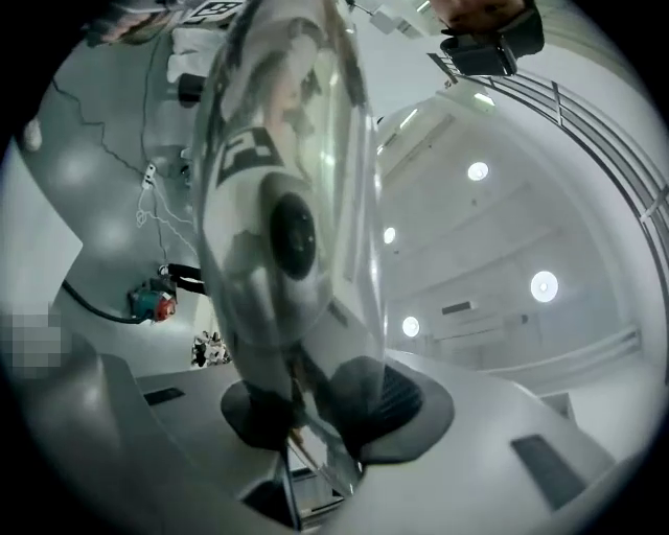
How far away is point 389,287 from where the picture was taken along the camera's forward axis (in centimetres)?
551.2
